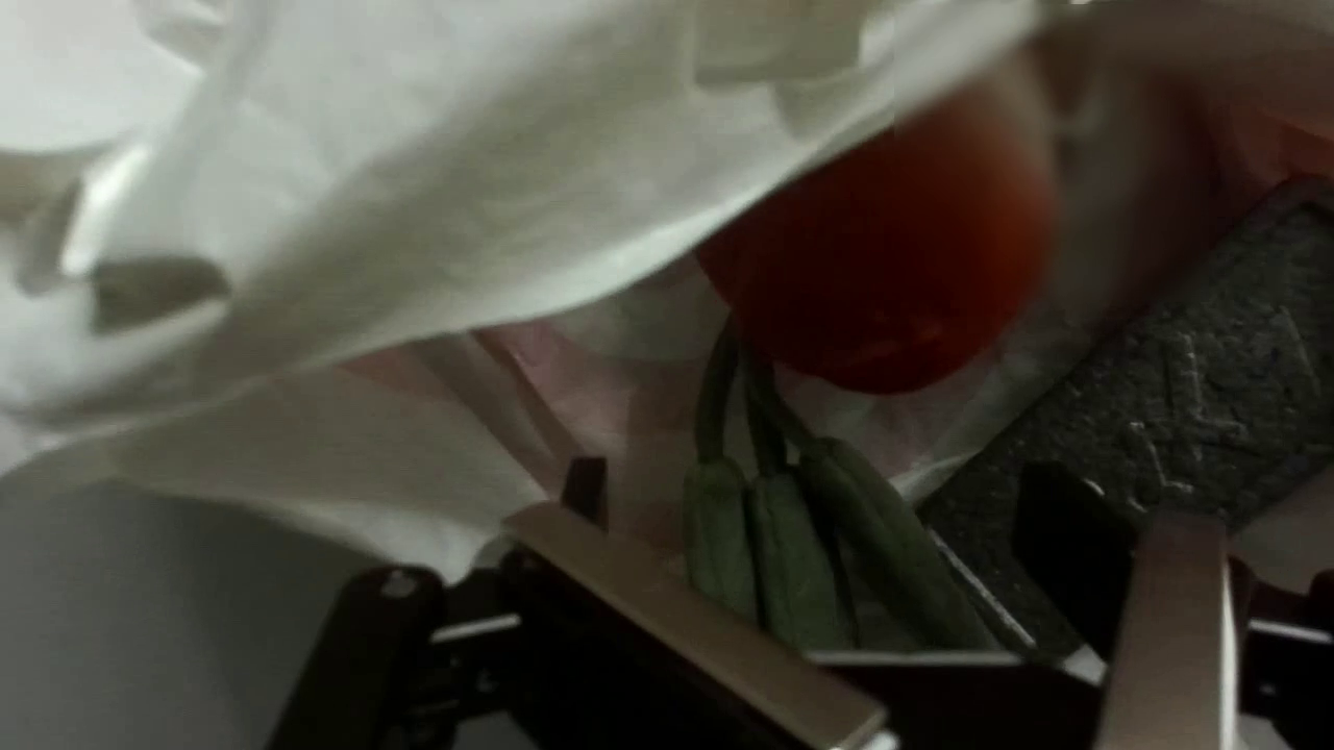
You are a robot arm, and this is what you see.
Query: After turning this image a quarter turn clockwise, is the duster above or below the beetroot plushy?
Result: below
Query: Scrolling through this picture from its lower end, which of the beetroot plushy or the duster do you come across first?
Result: the duster
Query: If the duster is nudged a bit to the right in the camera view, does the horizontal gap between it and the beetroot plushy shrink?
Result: no
